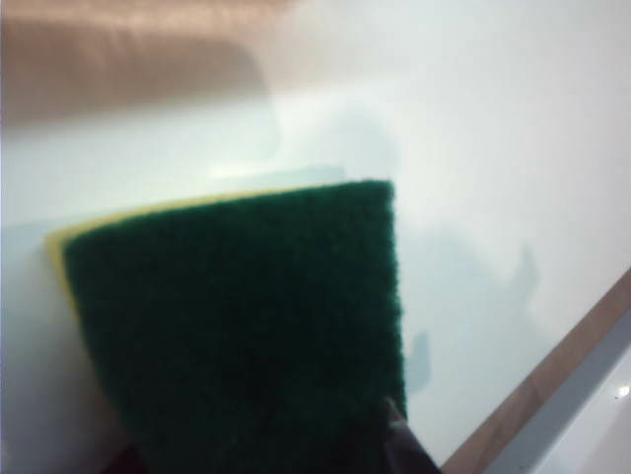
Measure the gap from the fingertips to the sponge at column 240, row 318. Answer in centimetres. 2.8 centimetres
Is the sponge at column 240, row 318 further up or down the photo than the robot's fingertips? up
